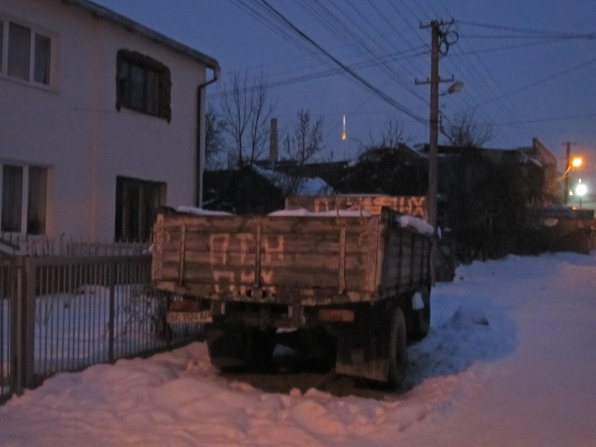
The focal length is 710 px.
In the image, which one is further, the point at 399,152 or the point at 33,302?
the point at 399,152

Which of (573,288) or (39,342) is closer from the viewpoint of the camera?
(39,342)

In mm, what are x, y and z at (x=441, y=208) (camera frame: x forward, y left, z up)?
(28518, -5774, 597)

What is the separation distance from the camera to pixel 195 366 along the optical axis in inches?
342

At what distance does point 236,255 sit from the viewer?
24.3 feet

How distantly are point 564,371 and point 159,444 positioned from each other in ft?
18.0

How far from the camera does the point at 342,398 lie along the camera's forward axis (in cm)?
720

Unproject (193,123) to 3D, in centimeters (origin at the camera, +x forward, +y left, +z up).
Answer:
(1837, 270, 259)

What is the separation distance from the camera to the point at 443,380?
8.47 meters

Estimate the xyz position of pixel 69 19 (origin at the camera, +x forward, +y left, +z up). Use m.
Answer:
(14.20, 4.59, 4.09)

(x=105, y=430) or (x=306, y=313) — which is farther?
(x=306, y=313)

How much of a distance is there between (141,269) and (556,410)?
5068mm

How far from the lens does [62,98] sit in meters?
14.2

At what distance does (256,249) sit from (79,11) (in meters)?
9.33

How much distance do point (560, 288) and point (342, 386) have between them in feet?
46.5

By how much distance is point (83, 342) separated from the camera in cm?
784

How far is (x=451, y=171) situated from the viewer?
96.1 feet

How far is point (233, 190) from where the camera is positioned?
2779 centimetres

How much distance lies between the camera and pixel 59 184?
1410cm

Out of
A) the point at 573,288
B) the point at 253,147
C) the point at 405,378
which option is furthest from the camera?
the point at 253,147

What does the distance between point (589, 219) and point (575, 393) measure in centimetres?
3982

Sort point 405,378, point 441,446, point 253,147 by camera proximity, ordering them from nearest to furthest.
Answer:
point 441,446
point 405,378
point 253,147

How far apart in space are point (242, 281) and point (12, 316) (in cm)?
227
